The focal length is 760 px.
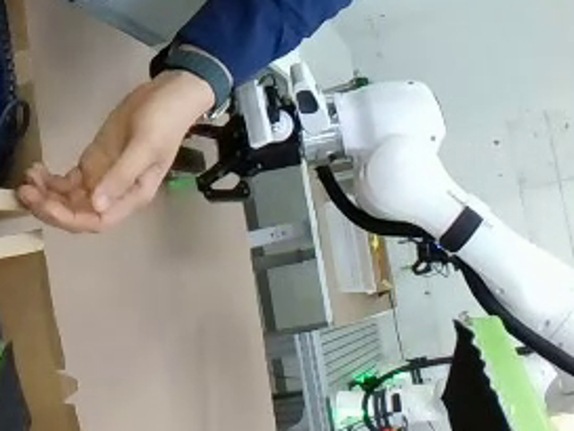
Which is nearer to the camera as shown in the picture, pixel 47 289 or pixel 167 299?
pixel 47 289

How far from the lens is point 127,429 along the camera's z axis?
780mm

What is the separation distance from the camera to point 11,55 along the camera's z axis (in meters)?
0.58

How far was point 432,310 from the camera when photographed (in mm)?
3409

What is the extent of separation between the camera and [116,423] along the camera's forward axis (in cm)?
76.6

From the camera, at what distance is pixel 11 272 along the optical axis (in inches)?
22.44

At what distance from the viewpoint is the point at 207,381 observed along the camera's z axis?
3.250 ft

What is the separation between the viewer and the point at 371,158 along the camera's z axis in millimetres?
922

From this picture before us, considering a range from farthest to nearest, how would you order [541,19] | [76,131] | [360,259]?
1. [541,19]
2. [360,259]
3. [76,131]

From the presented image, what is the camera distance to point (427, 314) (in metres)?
3.41

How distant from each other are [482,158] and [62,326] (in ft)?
10.03

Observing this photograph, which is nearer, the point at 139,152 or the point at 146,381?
the point at 139,152

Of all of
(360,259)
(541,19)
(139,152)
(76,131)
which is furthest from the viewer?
(541,19)

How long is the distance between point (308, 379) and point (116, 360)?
4.303ft

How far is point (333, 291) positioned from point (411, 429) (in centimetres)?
89.0

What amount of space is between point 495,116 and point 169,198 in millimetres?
2818

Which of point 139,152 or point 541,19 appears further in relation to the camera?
point 541,19

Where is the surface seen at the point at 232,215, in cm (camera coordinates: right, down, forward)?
(-8.4, 0.0, 117.8)

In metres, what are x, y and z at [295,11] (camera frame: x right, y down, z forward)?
(0.009, -0.181, 0.663)

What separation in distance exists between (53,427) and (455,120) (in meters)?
3.22

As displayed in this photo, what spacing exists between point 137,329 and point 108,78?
0.30 metres

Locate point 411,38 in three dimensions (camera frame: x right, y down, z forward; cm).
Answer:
(62.1, -85.7, 365.4)

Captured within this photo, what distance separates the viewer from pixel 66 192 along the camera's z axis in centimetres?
53.3
